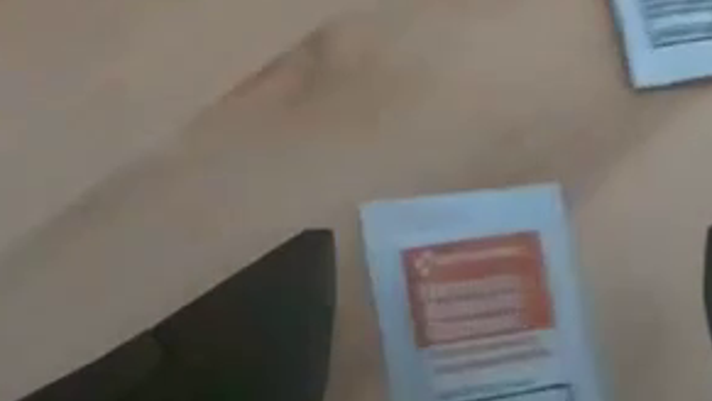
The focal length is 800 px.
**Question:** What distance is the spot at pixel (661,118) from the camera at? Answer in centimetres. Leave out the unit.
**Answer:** 12.7

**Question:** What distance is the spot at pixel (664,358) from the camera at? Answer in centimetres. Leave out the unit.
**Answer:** 11.7

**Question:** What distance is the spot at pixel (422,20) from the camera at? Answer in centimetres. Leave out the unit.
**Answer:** 13.2

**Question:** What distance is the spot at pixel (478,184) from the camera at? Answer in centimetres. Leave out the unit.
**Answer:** 12.4

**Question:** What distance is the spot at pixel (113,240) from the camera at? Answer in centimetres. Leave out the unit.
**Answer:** 12.2

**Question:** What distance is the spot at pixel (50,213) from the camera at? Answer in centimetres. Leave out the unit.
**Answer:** 12.3

